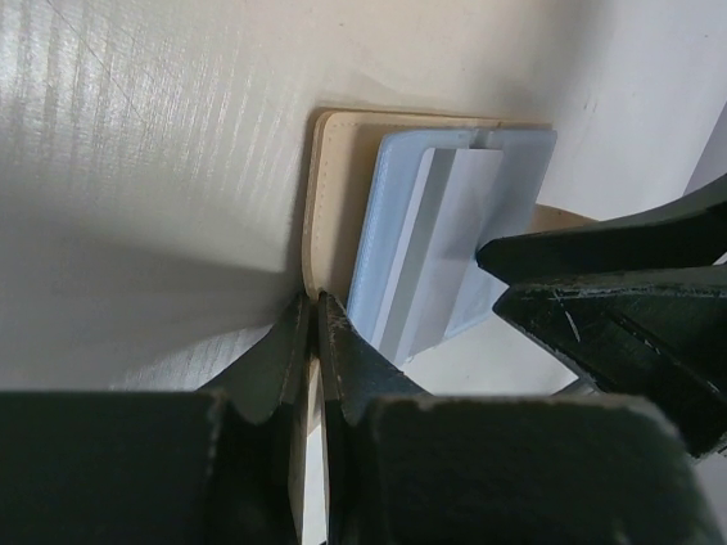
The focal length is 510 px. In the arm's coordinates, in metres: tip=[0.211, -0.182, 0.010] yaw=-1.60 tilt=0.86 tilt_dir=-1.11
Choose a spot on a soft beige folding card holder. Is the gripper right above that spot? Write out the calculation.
Soft beige folding card holder: pixel (346, 136)
Spot straight below the gripper: (309, 299)
Error right in the picture: about 0.011 m
Error up in the picture: about 0.048 m
Picture right, in the arm's axes = (cos(yaw), sin(yaw)) = (cos(-1.60), sin(-1.60)) = (-0.029, -1.000)
Picture up, in the arm's axes = (-sin(yaw), cos(yaw)) = (1.000, -0.029)
Move = error right * picture right + error up * picture up = 0.011 * (-0.029, -1.000) + 0.048 * (1.000, -0.029) = (0.048, -0.012) m
Goal = tip + move = (0.211, -0.182) + (0.048, -0.012) = (0.259, -0.194) m
Length of the move = sqrt(0.048^2 + (-0.012)^2) = 0.049 m
Lined up (within 0.02 m)? 0.049 >= 0.02, so no
